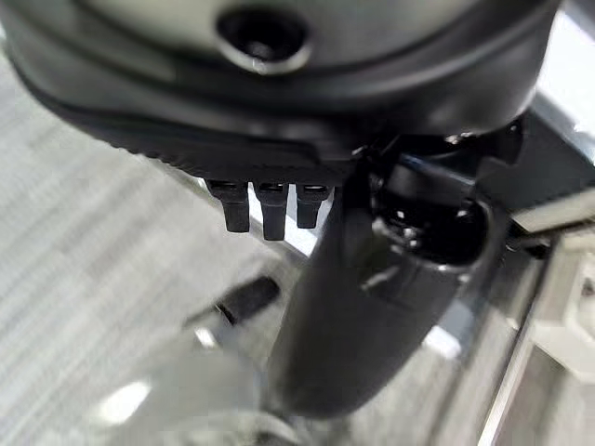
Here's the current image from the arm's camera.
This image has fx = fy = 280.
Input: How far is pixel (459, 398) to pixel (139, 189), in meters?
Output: 0.854 m
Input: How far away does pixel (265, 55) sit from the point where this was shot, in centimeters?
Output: 4.7 cm
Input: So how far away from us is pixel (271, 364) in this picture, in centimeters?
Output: 14.0 cm
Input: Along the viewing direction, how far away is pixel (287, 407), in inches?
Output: 5.2 in
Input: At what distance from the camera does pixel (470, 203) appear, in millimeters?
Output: 72 mm
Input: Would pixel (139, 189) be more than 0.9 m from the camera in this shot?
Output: no
